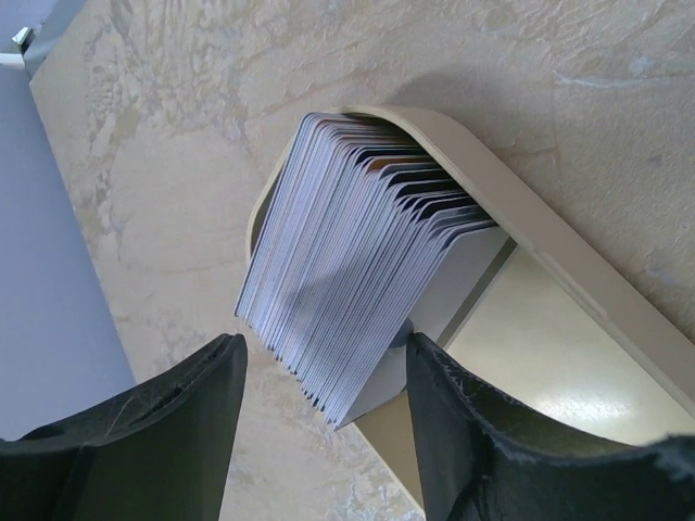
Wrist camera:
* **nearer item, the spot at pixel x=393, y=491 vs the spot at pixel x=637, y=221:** the spot at pixel x=637, y=221
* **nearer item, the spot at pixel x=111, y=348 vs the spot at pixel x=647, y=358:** the spot at pixel x=647, y=358
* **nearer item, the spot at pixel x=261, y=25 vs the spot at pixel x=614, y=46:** the spot at pixel x=614, y=46
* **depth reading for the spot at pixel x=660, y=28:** 12.6 cm
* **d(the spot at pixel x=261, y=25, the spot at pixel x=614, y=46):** 14.6 cm
